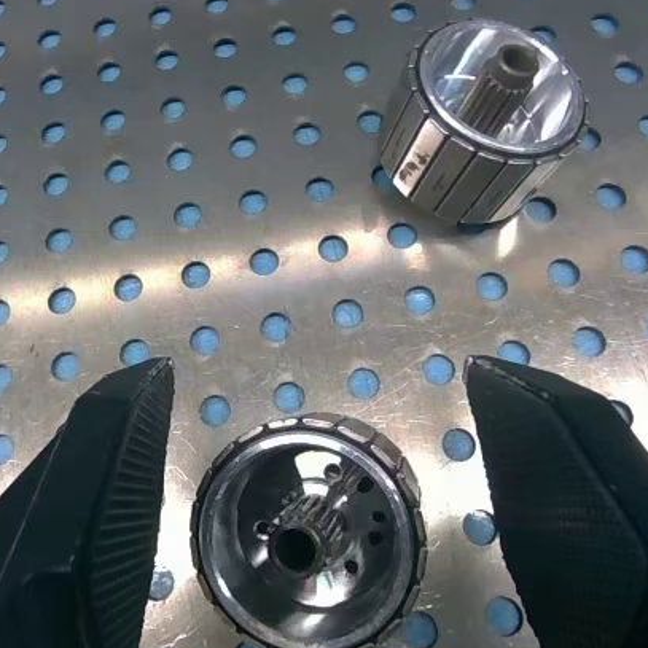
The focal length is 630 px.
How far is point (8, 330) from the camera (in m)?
0.172
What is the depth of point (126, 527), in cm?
7.3
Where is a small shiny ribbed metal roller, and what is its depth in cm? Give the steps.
Location: (484, 118)
Opposite edges: (409, 197), (542, 41)
Size in the image = √((542 - 409)² + (197 - 41)²) = 205 px
Physical size ≈ 4.9 cm
Distance from the camera = focal length · physical size / size in the image = 630 · 4.9 / 205 = 15.1 cm
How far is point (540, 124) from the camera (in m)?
0.147
